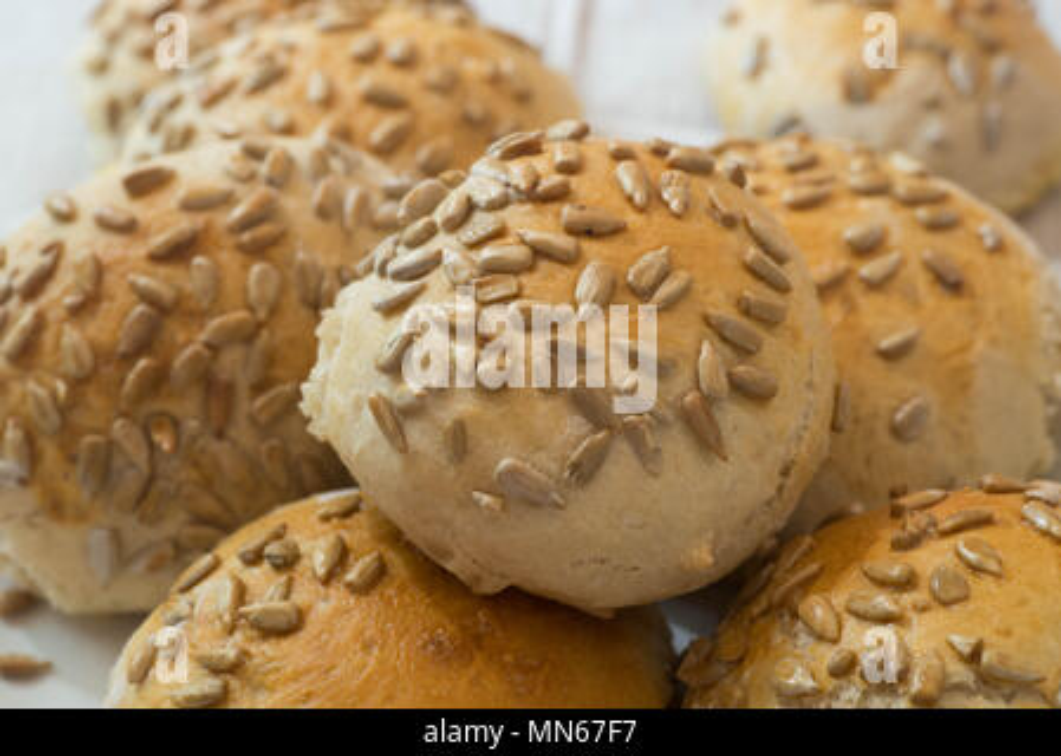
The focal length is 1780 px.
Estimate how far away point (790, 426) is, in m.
0.282
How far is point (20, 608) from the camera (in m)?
0.345
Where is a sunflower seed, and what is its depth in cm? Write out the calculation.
Position in the image: (525, 483)
Endpoints: (495, 468), (565, 504)
Size in pixels = √((565 − 495)² + (504 − 468)²) = 79 px
Physical size ≈ 1.2 cm
Depth = focal length × physical size / size in pixels = 1780 × 1.2 / 79 = 27.0 cm
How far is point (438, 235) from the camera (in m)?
0.290
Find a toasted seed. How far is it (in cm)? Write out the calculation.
Position in the image: (703, 424)
Endpoints: (688, 393), (724, 459)
Size in pixels = √((724 − 688)² + (459 − 393)²) = 75 px
Physical size ≈ 1.1 cm
Depth = focal length × physical size / size in pixels = 1780 × 1.1 / 75 = 26.1 cm
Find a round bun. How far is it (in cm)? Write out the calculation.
Position in the image: (376, 629)
Endpoints: (154, 615), (669, 653)
Size in pixels = √((669 − 154)² + (653 − 615)²) = 516 px
Physical size ≈ 8.4 cm
Depth = focal length × physical size / size in pixels = 1780 × 8.4 / 516 = 29.0 cm
